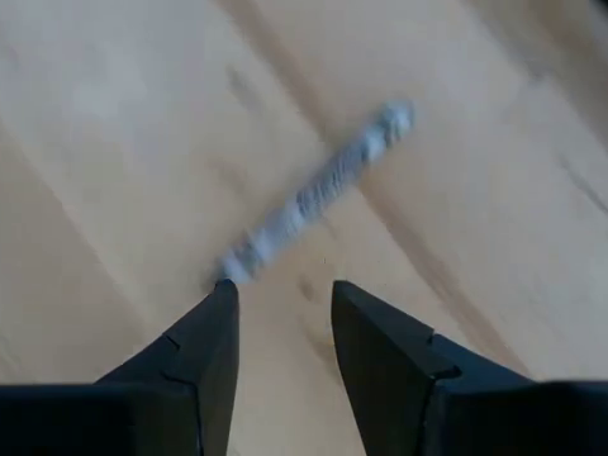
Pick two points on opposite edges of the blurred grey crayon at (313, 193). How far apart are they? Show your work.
Physical span ≈ 1.1 cm
Opposite edges: (303, 183), (326, 207)
Apparent span = √((326 − 303)² + (207 − 183)²) = 33 px
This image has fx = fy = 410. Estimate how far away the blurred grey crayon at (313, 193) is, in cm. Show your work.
Distance = focal length × physical span / apparent span = 410 × 1.1 / 33 = 13.7 cm
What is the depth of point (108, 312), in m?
0.146
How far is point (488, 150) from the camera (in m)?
0.133
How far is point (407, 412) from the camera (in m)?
0.065
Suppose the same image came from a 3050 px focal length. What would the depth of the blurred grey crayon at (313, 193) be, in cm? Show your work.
Distance = focal length × physical span / apparent span = 3050 × 1.1 / 33 = 101.7 cm
